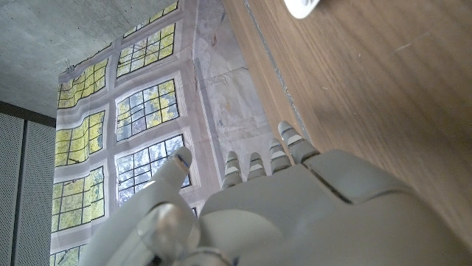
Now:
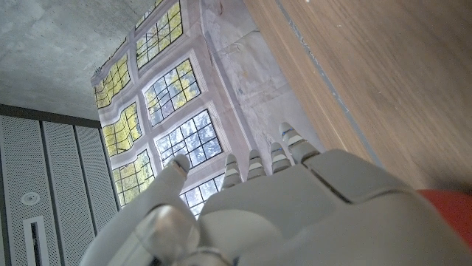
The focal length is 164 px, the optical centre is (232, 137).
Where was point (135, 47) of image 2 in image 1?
[119, 55]
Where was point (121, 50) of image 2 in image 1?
[102, 54]
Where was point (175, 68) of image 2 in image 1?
[157, 85]
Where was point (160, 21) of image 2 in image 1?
[151, 37]
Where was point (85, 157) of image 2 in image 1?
[29, 160]
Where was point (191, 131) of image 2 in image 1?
[160, 155]
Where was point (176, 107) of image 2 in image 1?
[149, 126]
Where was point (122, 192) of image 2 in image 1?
[59, 214]
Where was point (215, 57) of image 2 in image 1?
[201, 84]
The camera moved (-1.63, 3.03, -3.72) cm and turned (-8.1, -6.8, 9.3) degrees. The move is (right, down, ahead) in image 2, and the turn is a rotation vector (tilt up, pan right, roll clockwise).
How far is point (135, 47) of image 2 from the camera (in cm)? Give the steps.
Match in image 1: (119, 55)
Lens distortion: small, but non-square pixels can throw off triangulation
Depth by eye: about 83.6 cm
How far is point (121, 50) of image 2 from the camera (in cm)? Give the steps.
Match in image 1: (102, 54)
Lens distortion: small, but non-square pixels can throw off triangulation
Depth by eye: about 89.1 cm
